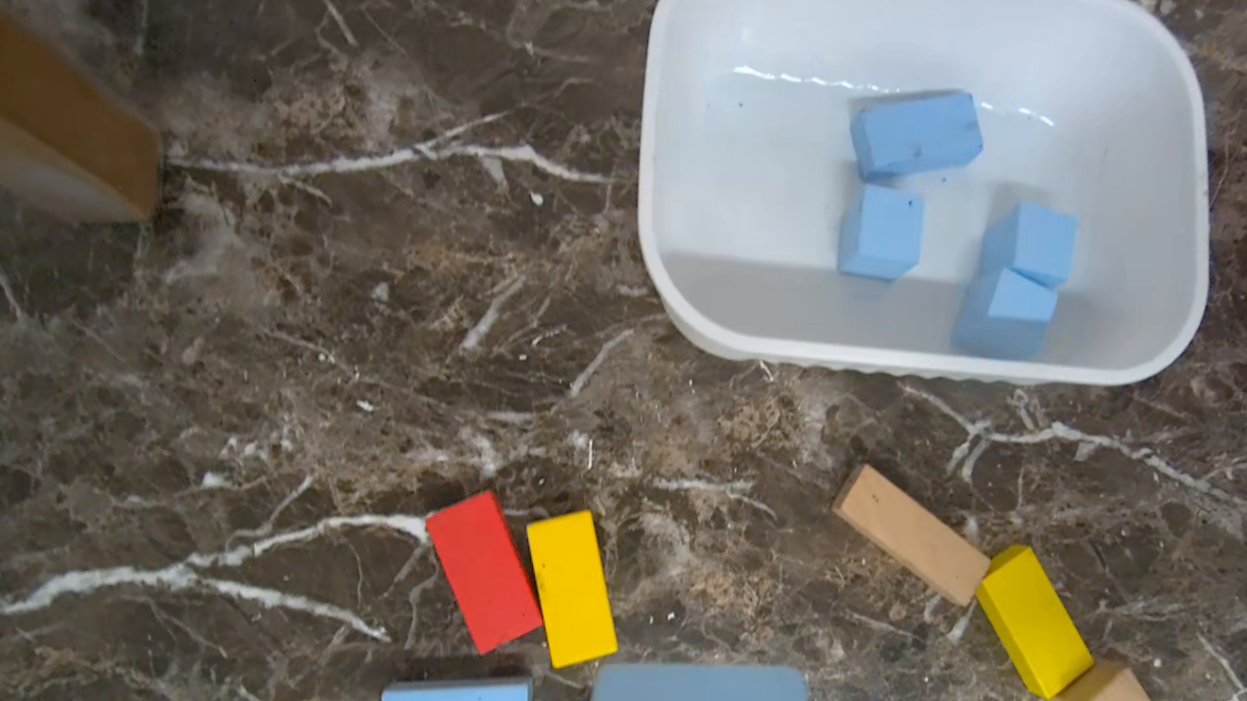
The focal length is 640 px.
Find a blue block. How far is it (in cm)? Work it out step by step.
Pixel: (913, 135)
Edge pixels: (854, 144), (979, 126)
Span in the image = √((979 − 854)² + (144 − 126)²) = 126 px
True span ≈ 6.5 cm
Distance = focal length × true span / span in the image = 640 × 6.5 / 126 = 33.0 cm
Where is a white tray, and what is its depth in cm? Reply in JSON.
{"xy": [794, 28], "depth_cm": 29.6}
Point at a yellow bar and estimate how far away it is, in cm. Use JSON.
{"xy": [561, 540], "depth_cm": 27.9}
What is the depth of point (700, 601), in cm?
29.7
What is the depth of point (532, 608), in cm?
27.4
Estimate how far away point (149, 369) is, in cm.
27.9
